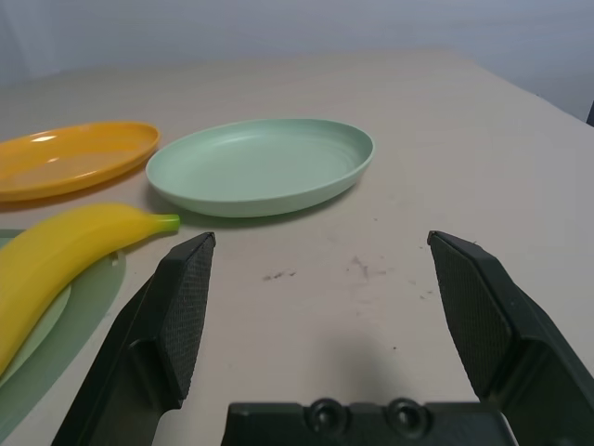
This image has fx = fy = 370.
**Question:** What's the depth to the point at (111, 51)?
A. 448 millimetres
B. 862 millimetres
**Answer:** B

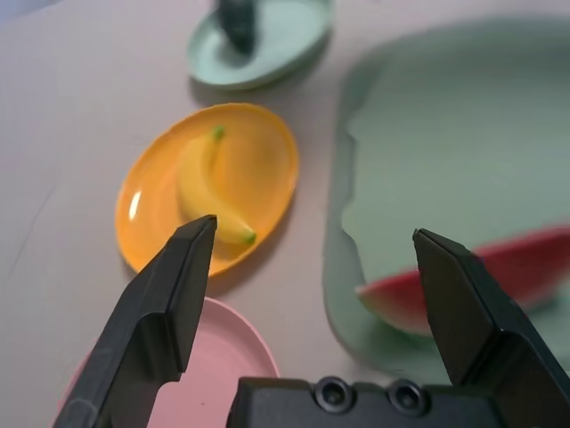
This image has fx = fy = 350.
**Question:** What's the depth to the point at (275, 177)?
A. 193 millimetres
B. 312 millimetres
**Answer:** B

